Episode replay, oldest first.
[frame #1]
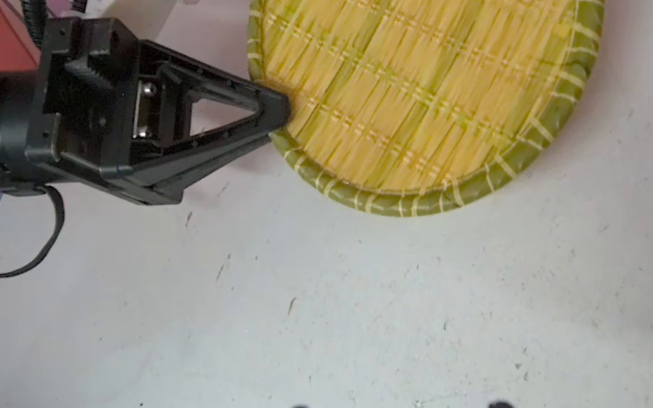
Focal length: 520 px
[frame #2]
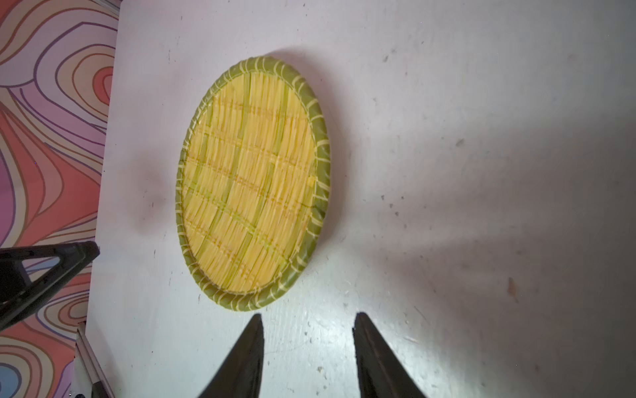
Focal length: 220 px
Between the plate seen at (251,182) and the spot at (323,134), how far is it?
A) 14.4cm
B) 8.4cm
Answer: B)
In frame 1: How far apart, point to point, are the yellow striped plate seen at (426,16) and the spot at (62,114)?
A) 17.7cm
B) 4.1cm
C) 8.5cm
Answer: A)
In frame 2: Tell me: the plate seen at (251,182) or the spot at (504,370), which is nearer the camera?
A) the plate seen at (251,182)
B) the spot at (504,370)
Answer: B)
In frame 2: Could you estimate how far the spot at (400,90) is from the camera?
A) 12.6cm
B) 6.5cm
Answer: A)
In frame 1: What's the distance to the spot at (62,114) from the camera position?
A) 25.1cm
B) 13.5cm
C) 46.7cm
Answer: A)
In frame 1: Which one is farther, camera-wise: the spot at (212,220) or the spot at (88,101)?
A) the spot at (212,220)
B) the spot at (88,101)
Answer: A)
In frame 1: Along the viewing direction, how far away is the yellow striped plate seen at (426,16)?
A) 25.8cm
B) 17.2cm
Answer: A)
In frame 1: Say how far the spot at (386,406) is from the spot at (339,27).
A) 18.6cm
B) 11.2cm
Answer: A)
